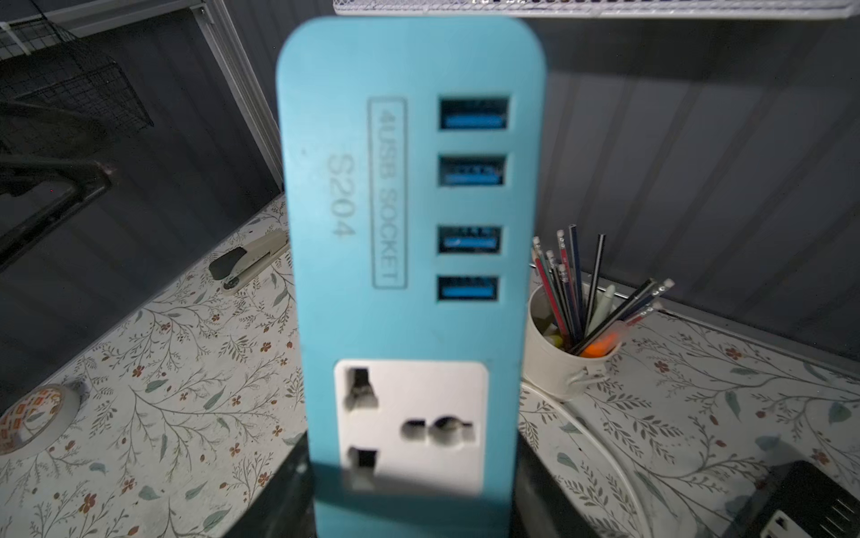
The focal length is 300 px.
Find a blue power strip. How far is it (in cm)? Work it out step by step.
Pixel: (410, 101)
Endpoints: (296, 277), (528, 276)
Size in the image = √((528 - 296)² + (277 - 276)²) = 232 px
Actual size ≈ 4.4 cm
Distance from the camera = focal length × actual size / size in the image = 300 × 4.4 / 232 = 5.7 cm
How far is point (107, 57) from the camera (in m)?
0.49
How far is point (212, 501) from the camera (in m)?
0.36
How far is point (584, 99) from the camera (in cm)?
35.5
